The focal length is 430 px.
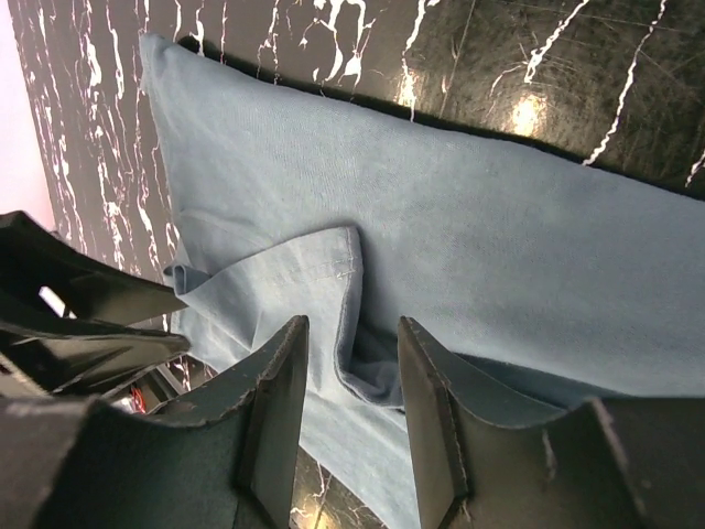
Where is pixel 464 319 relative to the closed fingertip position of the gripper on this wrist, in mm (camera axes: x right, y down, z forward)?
(45, 1, 26)

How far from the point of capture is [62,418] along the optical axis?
3.4 cm

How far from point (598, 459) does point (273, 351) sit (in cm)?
8.5

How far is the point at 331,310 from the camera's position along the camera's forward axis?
0.217 meters

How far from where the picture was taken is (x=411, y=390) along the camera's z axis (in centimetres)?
11.4

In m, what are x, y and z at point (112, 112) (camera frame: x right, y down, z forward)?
(-0.216, -0.138, 0.378)

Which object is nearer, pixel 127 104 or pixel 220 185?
pixel 220 185

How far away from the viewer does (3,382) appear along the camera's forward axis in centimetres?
24.2

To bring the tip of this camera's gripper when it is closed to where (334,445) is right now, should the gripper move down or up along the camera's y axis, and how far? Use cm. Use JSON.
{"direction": "down", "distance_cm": 9.4}

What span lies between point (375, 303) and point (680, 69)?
141mm

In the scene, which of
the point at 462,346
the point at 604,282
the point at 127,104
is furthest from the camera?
the point at 127,104

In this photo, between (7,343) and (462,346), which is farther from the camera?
(7,343)

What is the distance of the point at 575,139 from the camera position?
136 millimetres

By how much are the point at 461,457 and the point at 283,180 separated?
182 mm

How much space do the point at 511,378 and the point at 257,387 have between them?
4.51 inches

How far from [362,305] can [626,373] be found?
114 millimetres

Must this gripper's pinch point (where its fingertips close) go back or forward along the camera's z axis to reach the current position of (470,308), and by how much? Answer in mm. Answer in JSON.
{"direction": "forward", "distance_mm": 25}

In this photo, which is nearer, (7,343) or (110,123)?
(7,343)

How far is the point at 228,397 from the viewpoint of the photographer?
80 millimetres

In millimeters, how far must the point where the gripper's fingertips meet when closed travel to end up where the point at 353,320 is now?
51

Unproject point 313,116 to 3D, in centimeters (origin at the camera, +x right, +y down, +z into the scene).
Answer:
(-1.9, -6.7, 18.9)

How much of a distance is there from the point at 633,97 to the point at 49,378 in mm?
313

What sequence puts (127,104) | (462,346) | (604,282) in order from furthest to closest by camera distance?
(127,104) > (462,346) > (604,282)

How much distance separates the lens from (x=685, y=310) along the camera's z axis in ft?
0.421

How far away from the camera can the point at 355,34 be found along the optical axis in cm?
18.1

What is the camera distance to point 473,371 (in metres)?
0.094

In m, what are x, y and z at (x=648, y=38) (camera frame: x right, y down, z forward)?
(0.080, -0.063, 0.117)
